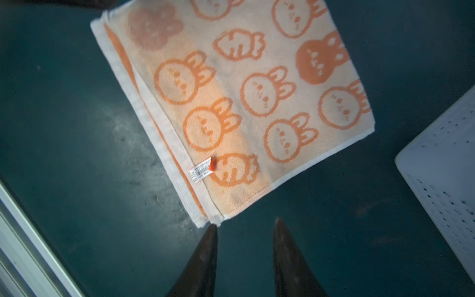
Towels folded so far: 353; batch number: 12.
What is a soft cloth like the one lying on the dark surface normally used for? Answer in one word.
Wiping

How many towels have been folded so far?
353 towels

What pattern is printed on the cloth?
Orange cartoon bunny faces

If the end effector travels 0.04 m straight along where it's pointed, does it stop short of the small label at (201, 172)?
Yes

Is the gripper lined up with the small label at (201, 172) to within 0.03 m?
No

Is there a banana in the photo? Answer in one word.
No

